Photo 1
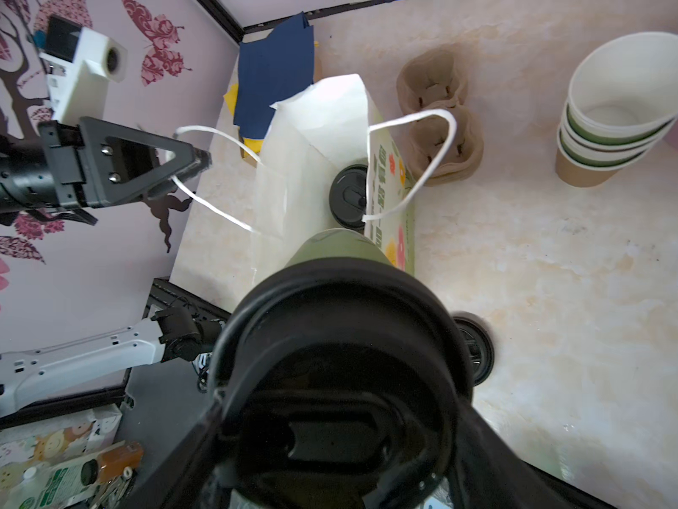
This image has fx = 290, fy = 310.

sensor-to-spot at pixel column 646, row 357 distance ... 33.8 cm
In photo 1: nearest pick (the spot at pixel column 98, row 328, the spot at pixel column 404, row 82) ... The spot at pixel column 404, row 82
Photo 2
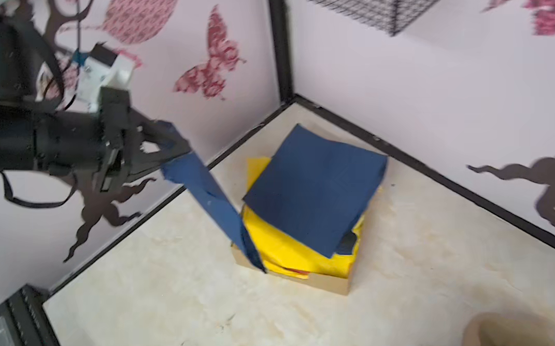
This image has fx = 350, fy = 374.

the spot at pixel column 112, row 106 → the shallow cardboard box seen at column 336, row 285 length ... 41.1 cm
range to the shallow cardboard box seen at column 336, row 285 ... 55.7 cm
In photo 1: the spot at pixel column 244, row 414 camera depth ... 7.8 cm
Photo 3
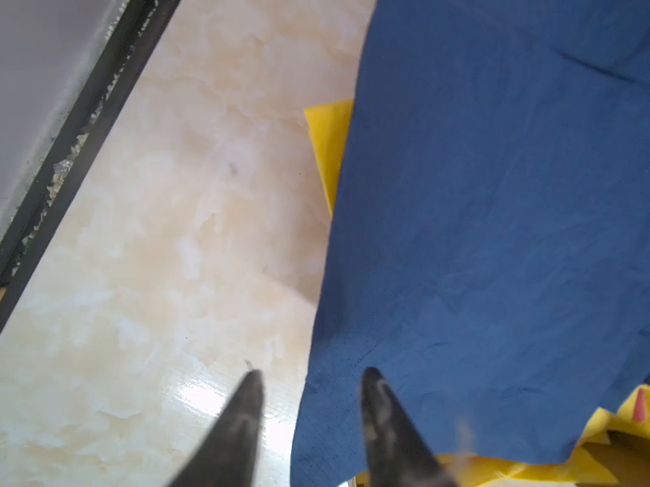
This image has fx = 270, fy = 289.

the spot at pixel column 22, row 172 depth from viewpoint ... 18.4 cm
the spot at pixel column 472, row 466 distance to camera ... 17.6 cm
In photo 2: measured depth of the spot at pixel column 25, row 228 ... 61.1 cm
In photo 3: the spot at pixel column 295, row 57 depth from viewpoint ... 17.1 cm
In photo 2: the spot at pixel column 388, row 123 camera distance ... 77.2 cm
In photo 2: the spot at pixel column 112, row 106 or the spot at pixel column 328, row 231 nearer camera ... The spot at pixel column 112, row 106
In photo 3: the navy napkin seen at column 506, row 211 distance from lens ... 13.6 cm
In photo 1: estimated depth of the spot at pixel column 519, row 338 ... 39.8 cm
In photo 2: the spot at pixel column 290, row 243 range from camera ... 60.5 cm
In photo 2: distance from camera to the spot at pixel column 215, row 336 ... 55.2 cm
